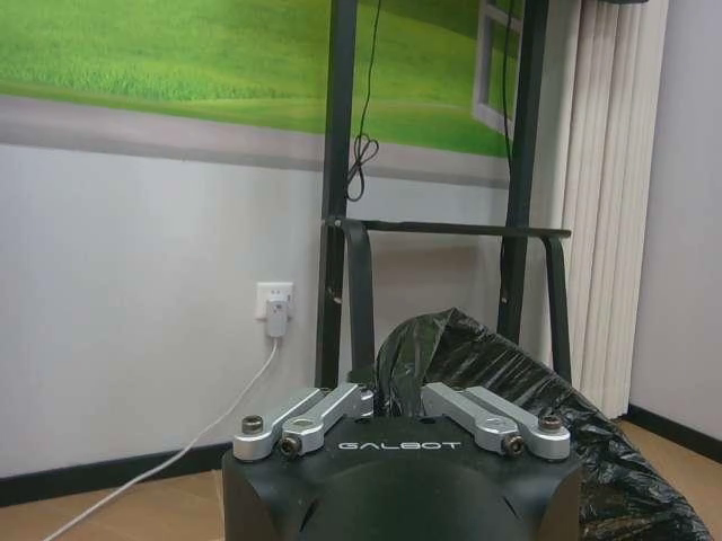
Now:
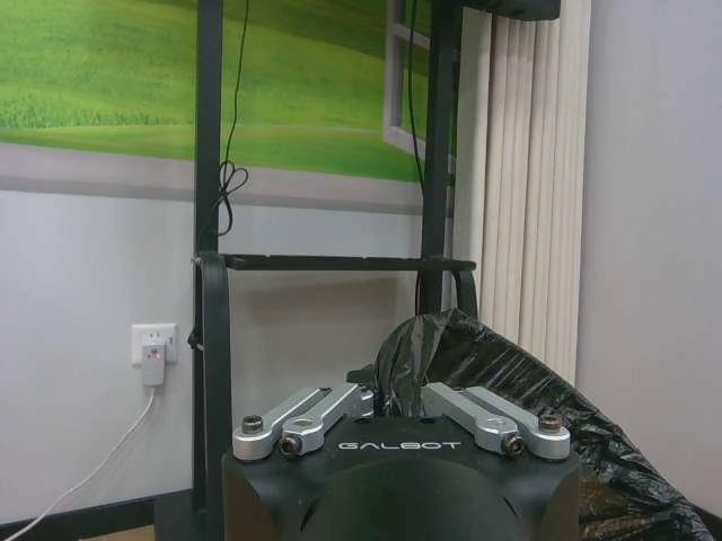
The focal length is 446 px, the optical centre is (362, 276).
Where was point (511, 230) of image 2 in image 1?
[588, 203]
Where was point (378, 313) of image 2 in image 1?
[461, 278]
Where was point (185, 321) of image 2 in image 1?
[301, 280]
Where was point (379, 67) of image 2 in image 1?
[471, 46]
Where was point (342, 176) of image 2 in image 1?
[436, 150]
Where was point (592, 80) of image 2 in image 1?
[666, 61]
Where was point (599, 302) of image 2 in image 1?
[661, 272]
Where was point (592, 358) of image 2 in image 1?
[651, 324]
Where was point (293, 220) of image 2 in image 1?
[393, 190]
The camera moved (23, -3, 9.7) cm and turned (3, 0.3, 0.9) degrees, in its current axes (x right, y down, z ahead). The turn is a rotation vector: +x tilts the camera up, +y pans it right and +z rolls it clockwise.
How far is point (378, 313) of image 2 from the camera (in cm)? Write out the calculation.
Match in image 1: (461, 278)
Lens distortion: small
With the camera's turn undone = (461, 278) rotated by (-3, -0.3, -0.9) degrees = (459, 300)
Shift in x = 459 - 378 = 81 px
Pixels from centre = 459 - 362 = 97 px
Depth = (focal length × move right - pixels from centre × move ahead) / shift = (446 × 23 - 97 × 9.7) / 81 = (10258 - 940.9) / 81 = 9317.1 / 81 = 115.0 cm
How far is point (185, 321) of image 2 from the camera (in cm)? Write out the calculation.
Match in image 1: (301, 280)
Lens distortion: small
With the camera's turn undone = (301, 280) rotated by (-3, -0.3, -0.9) degrees = (299, 304)
Shift in x = 299 - 185 = 114 px
Pixels from centre = 299 - 362 = -63 px
Depth = (focal length × move right - pixels from centre × move ahead) / shift = (446 × 23 - (-63) × 9.7) / 114 = (10258 - (-611.1)) / 114 = 10869.1 / 114 = 95.3 cm
